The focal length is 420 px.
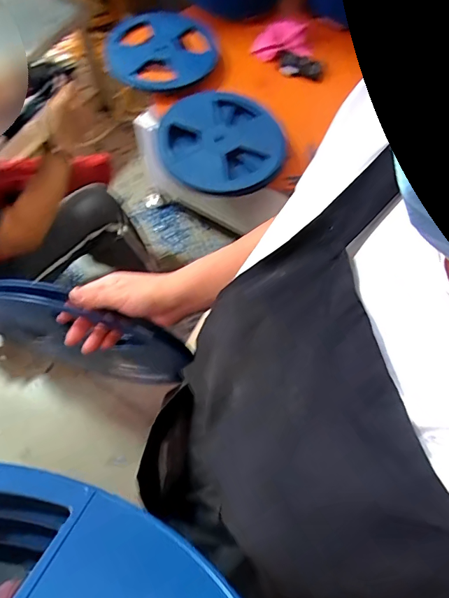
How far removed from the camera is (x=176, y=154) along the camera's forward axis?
97.8 centimetres

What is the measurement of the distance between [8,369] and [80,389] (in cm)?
25.4

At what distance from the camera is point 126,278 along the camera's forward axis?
18.72 inches

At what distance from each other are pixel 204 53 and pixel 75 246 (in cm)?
64.4

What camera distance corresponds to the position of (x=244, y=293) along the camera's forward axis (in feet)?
1.086

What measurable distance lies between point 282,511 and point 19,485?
18.1 centimetres

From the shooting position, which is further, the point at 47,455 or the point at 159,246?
the point at 159,246

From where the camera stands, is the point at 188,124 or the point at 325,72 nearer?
the point at 188,124

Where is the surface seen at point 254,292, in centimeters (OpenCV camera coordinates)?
(2.3, -0.5, 32.2)

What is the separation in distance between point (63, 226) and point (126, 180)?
22.43 inches

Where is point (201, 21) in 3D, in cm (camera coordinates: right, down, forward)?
(-6.6, -78.6, 119.0)

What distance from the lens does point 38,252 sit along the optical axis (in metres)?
1.002

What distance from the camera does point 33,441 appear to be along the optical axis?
1.220 m

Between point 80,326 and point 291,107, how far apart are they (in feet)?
3.440

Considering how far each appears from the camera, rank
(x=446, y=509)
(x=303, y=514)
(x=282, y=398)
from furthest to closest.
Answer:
(x=282, y=398)
(x=303, y=514)
(x=446, y=509)

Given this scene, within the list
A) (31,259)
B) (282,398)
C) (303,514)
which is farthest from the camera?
(31,259)

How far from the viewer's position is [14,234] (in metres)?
0.825

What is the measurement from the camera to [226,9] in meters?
1.231

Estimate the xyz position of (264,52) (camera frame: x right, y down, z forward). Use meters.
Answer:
(0.110, -0.685, 1.170)

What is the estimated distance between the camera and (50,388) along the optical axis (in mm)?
1310

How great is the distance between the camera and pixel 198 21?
1.188m

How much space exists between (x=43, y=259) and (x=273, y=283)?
860 millimetres

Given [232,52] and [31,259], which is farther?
[232,52]
